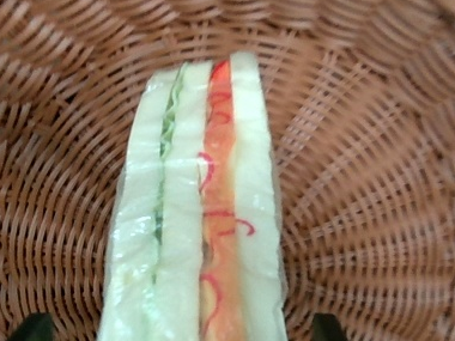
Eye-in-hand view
Figure out the distance from the fingertips to the basket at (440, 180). Use cm.
Answer: 13.0 cm.
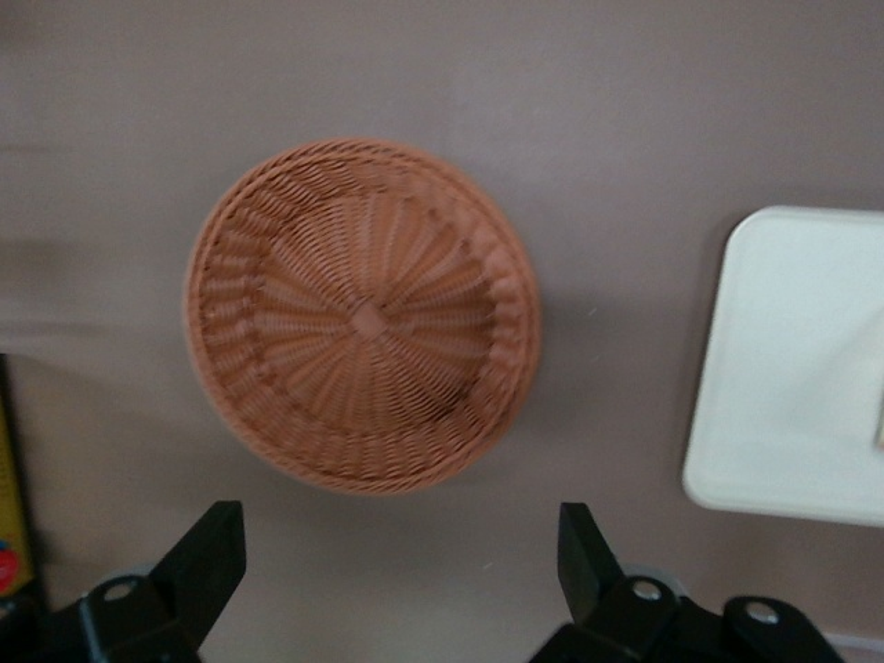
Figure out the distance from the fingertips to the basket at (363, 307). Use cm.
Answer: 32.2 cm.
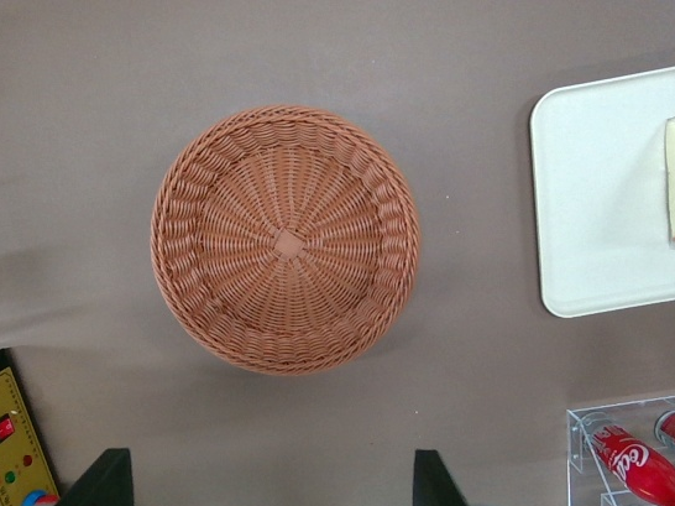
Figure out the distance from the fingertips to the basket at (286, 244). Use cm.
Answer: 41.6 cm.
